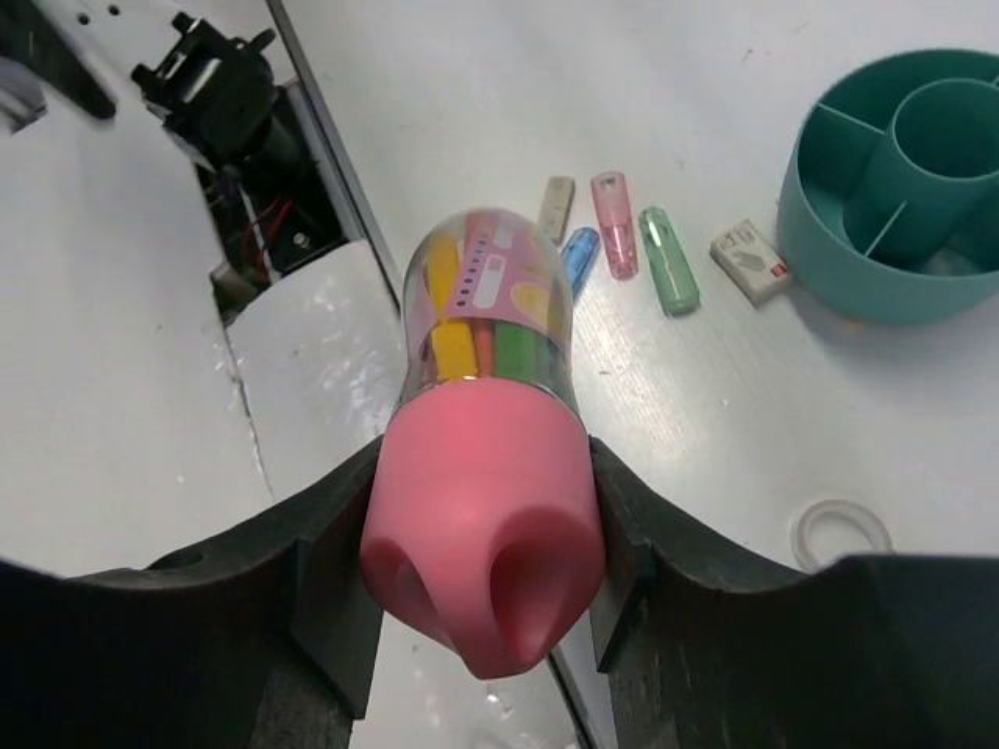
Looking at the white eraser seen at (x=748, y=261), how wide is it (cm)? approx. 3.3 cm
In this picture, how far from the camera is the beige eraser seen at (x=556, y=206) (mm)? approx. 475 mm
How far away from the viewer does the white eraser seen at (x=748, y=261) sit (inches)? approx. 16.6 in
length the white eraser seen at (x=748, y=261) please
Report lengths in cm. approx. 5.7 cm
